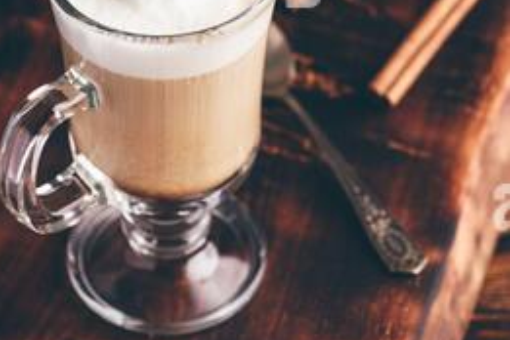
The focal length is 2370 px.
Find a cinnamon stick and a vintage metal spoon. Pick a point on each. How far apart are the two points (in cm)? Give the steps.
Cinnamon stick: pixel (432, 30), depth ≈ 93.9 cm
Vintage metal spoon: pixel (340, 167), depth ≈ 89.3 cm
Gap in the image plane ≈ 6.4 cm
Depth gap = 93.9 − 89.3 = 4.6 cm
Straight-line distance = √(gap in the image plane² + depth gap²) = √(6.4² + 4.6²) = 7.9 cm
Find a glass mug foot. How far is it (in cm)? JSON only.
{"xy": [167, 278], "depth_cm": 88.4}
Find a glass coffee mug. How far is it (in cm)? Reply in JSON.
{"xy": [151, 145], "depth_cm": 81.4}
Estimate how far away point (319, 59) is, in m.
0.934
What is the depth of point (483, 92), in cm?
92.4
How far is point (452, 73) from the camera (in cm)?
93.1
